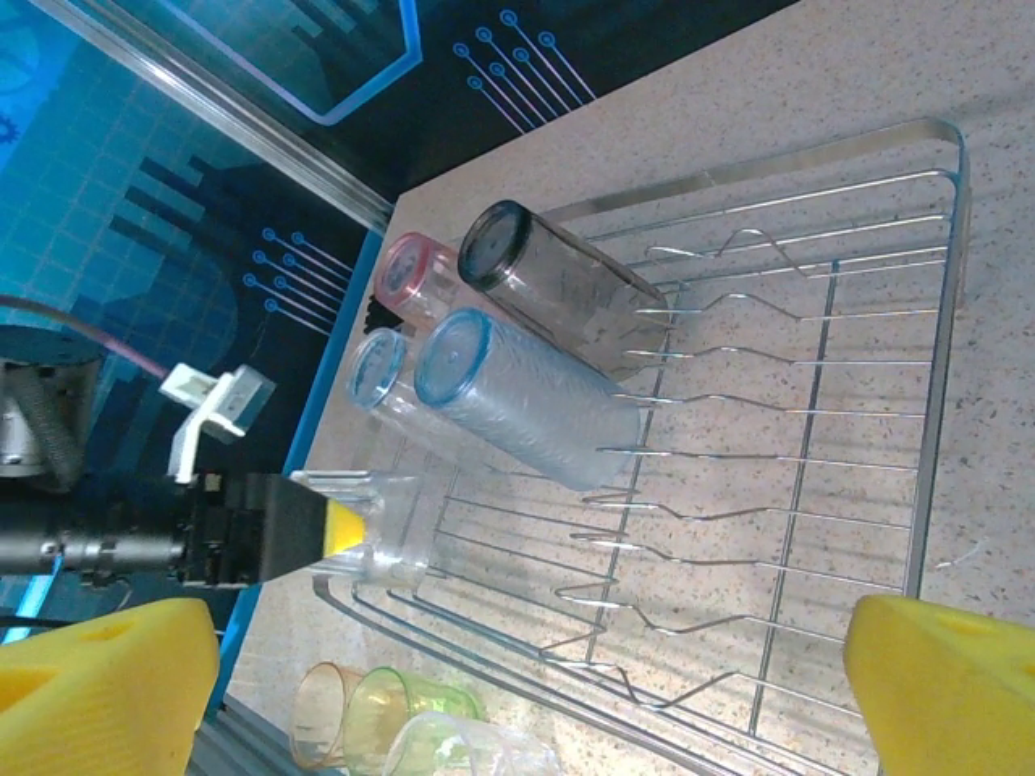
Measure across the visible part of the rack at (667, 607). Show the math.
Physical size ≈ 42.0 cm
Opposite edges: (584, 721), (714, 169)
Apparent size = √((714 - 584)² + (721 - 169)²) = 567 px
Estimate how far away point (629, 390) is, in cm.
49.5
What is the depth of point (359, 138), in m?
0.857
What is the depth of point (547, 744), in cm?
42.0
